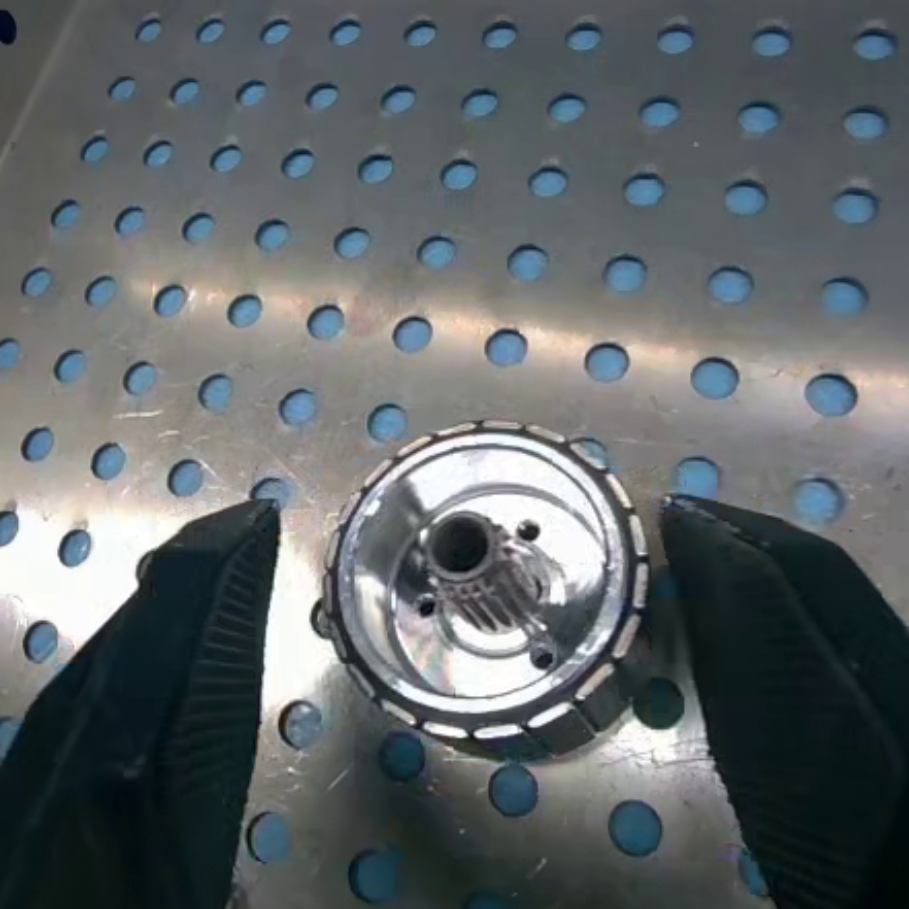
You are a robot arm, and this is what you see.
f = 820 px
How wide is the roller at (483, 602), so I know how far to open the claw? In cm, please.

3.8 cm

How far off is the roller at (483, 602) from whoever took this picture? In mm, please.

99 mm

